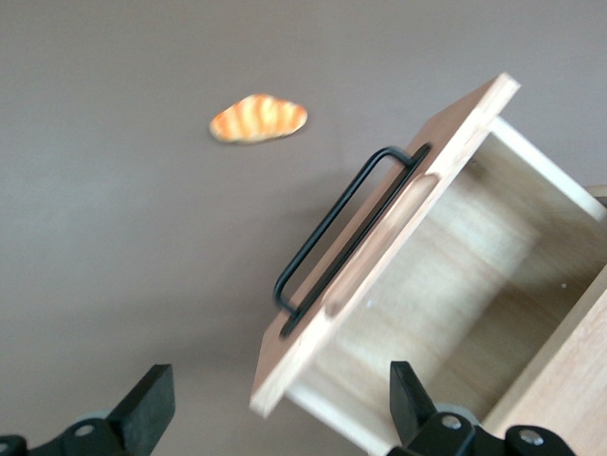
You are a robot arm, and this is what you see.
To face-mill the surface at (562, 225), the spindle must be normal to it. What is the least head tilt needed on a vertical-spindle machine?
approx. 84°
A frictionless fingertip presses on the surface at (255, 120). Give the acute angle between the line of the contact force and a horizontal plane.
approx. 83°
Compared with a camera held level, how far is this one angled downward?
approx. 85°
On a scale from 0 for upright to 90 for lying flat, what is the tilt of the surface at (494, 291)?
approx. 86°
